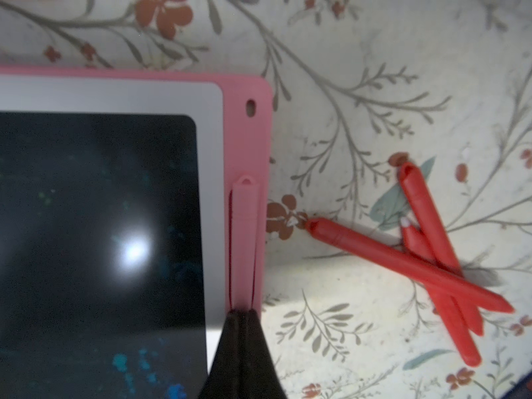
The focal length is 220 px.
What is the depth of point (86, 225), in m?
0.075
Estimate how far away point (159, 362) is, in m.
0.099
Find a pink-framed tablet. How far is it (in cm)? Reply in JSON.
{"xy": [92, 165], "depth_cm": 6.9}
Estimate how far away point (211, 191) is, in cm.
7.7
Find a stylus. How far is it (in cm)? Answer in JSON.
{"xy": [245, 196], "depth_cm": 7.9}
